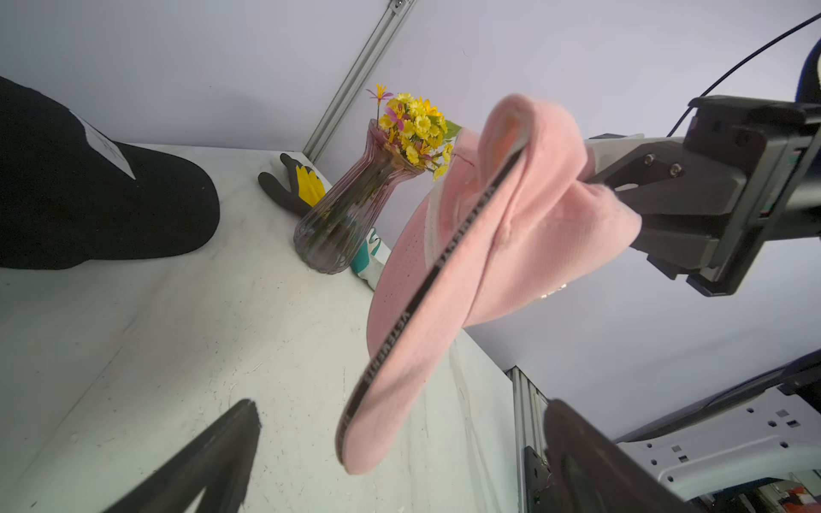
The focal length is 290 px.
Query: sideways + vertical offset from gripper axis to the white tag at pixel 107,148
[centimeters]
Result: left 27.8; up 4.9
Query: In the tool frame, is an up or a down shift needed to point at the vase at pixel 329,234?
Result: down
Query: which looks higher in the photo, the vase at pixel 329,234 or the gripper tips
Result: the vase at pixel 329,234
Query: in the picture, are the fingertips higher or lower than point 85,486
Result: higher
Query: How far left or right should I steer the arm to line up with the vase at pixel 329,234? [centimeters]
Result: left 11.3
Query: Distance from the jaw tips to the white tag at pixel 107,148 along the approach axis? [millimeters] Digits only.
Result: 219
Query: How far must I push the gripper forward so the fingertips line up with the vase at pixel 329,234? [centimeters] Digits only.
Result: 33.6
